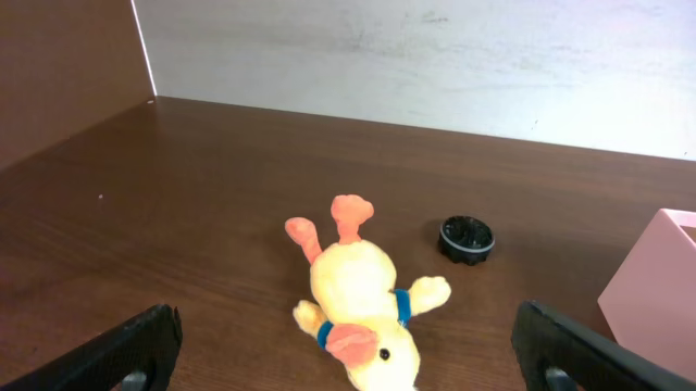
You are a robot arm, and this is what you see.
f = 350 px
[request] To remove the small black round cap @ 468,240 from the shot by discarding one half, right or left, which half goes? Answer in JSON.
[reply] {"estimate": "right"}
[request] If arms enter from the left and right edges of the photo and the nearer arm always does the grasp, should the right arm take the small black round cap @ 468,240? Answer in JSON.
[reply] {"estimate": "yes"}
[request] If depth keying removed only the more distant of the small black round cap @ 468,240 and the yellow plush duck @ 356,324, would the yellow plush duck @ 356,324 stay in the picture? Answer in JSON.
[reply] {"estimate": "yes"}
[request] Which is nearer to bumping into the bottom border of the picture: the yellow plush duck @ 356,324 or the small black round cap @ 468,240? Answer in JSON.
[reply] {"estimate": "the yellow plush duck"}
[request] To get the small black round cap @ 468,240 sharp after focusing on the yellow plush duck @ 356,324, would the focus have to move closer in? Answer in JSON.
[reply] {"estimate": "no"}
